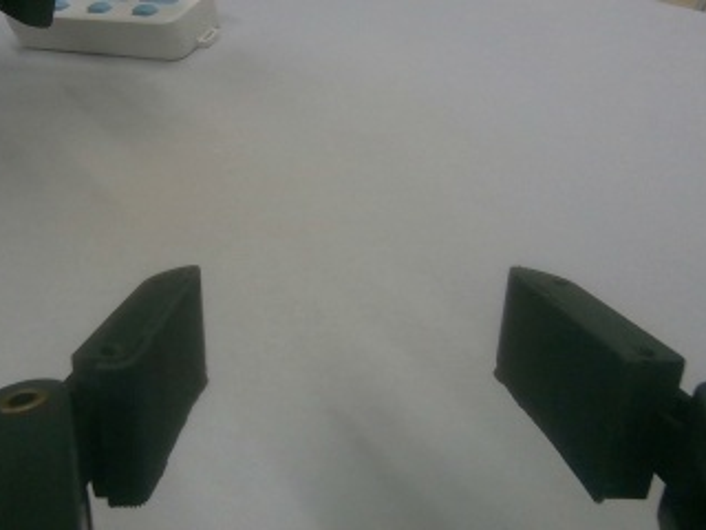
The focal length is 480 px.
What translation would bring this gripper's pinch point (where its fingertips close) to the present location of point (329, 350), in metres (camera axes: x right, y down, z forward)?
(-0.008, 0.027, 0.078)

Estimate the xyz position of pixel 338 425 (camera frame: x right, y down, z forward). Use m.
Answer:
(-0.005, 0.057, 0.172)

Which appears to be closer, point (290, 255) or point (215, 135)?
point (290, 255)

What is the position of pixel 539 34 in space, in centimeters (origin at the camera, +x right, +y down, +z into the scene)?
(13.6, -17.0, 36.5)

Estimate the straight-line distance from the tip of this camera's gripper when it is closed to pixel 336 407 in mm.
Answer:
78

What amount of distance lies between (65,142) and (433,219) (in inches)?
9.04

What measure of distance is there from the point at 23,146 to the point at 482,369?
0.30 meters

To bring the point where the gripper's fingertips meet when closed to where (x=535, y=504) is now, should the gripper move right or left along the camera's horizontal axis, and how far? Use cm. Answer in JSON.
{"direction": "right", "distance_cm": 5.8}

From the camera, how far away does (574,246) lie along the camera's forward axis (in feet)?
0.75

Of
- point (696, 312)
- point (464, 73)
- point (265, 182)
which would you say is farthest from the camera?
point (464, 73)

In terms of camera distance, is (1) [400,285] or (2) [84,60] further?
(2) [84,60]

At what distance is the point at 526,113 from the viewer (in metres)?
0.30

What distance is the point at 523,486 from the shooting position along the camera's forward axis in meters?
0.16

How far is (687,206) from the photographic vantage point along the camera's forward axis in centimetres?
24.6

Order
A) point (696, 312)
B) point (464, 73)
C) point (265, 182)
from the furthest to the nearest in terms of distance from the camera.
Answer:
point (464, 73)
point (265, 182)
point (696, 312)

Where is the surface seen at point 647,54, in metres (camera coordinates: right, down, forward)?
(0.200, -0.144, 0.344)

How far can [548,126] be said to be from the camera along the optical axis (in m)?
0.29

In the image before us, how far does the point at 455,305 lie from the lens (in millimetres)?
205

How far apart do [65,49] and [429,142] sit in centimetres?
31.4

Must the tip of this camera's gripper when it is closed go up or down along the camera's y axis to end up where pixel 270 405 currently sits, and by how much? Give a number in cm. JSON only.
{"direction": "down", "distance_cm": 4.6}

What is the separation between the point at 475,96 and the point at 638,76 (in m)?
0.11

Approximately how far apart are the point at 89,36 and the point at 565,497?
0.42m

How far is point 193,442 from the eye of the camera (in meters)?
0.17

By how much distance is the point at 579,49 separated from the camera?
1.141ft

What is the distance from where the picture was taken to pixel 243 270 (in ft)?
0.70

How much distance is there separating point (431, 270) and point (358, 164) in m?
0.08

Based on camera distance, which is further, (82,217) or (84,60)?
(84,60)
